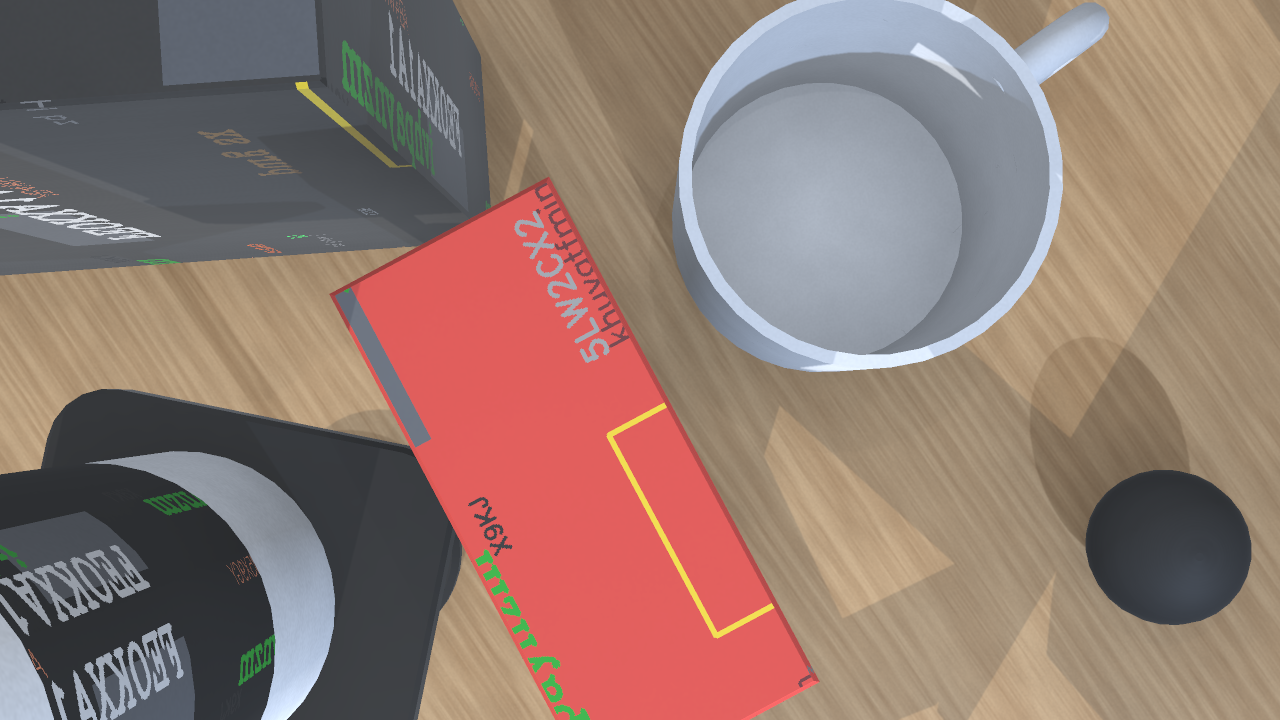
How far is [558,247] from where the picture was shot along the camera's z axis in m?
0.20

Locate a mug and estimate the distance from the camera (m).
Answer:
(871, 180), 0.380 m

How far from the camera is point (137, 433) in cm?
25.0

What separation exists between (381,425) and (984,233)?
0.18m

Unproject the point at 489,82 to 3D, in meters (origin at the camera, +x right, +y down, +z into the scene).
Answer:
(-0.045, -0.083, 0.386)

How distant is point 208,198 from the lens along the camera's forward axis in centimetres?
27.4

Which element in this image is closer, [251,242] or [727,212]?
[251,242]

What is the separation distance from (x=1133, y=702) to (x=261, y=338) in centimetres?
28.0

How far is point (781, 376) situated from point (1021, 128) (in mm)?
107

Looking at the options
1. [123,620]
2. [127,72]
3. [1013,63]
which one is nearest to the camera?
[123,620]

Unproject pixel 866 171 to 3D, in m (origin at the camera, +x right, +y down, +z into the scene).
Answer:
(0.067, -0.056, 0.380)

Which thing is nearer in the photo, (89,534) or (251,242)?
(89,534)

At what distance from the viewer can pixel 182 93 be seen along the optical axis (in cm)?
18.6

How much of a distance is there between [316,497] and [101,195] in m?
0.08

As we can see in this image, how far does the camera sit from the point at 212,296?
385 mm

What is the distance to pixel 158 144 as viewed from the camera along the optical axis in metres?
0.22

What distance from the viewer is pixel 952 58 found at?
1.052 feet

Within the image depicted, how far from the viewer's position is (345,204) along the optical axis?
295 mm
